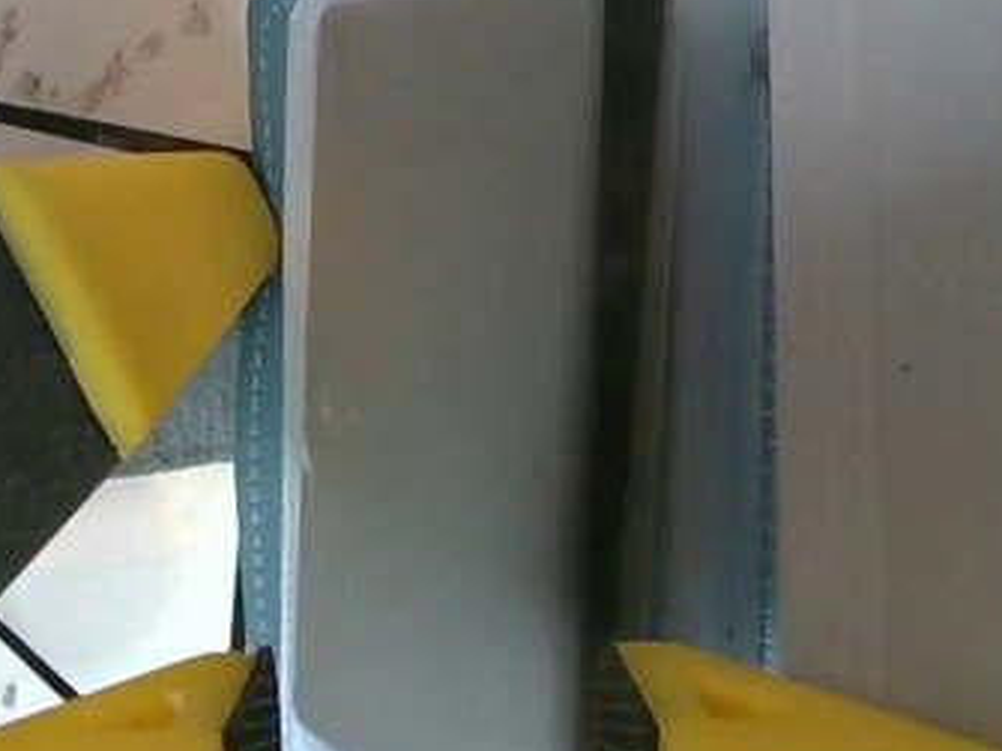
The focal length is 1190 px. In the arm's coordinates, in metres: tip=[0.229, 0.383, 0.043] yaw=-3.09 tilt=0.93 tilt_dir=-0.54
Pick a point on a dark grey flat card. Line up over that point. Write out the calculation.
Dark grey flat card: pixel (444, 444)
Spot straight below the gripper: (566, 666)
Offset right in the picture ≈ -0.016 m
Offset up in the picture ≈ 0.018 m
Picture right, in the arm's axes = (cos(yaw), sin(yaw)) = (cos(-3.09), sin(-3.09)) = (-0.999, -0.052)
Picture up, in the arm's axes = (-sin(yaw), cos(yaw)) = (0.052, -0.999)
Move = offset right × picture right + offset up × picture up = -0.016 × (-0.999, -0.052) + 0.018 × (0.052, -0.999) = (0.017, -0.017) m
Target = tip + move = (0.229, 0.383) + (0.017, -0.017) = (0.246, 0.366) m
Distance to move = √(0.017² + (-0.017)²) = 0.024 m
Lined up before moving (within 0.02 m)? 0.024 ≥ 0.02, so no
